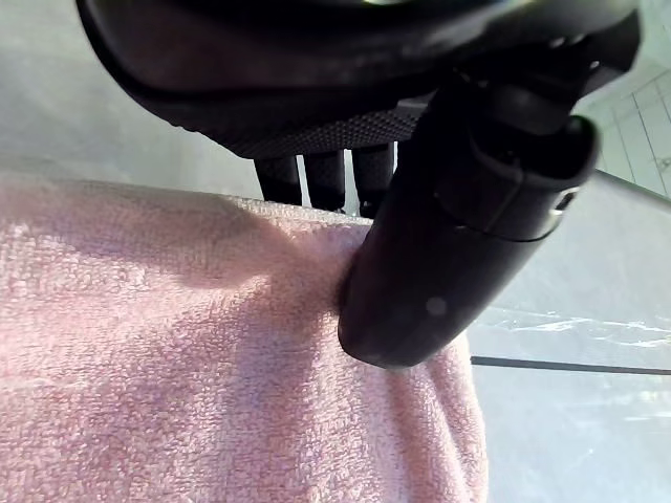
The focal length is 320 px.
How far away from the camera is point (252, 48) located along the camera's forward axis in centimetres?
4.2

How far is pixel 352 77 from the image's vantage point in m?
0.044

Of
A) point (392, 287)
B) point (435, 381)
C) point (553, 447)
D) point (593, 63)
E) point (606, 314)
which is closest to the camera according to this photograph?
point (593, 63)

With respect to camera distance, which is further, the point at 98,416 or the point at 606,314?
the point at 606,314

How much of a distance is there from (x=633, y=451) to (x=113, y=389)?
1.297ft

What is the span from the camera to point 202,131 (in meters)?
0.064

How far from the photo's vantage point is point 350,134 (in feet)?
0.218

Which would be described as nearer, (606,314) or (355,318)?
(355,318)

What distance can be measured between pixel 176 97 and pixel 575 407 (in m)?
0.339

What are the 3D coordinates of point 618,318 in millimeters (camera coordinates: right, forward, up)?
(274, 326, -56)

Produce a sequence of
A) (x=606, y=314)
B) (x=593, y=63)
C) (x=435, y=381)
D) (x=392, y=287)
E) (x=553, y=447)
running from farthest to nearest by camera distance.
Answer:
(x=606, y=314) → (x=553, y=447) → (x=435, y=381) → (x=392, y=287) → (x=593, y=63)

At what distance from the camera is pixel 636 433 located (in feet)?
0.949

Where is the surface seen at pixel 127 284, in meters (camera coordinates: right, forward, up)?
(-0.058, 0.083, -0.005)

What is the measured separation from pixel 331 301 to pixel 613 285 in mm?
375

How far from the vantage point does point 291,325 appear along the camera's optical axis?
3.70 inches

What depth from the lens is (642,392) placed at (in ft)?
1.014

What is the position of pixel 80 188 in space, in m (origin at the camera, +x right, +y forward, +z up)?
(-0.072, 0.085, 0.020)

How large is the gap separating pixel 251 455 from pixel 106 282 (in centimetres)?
5.8

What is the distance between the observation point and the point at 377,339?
0.078 meters

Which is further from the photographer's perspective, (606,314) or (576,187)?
(606,314)

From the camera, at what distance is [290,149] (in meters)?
0.074

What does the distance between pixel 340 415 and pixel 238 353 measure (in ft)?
0.113
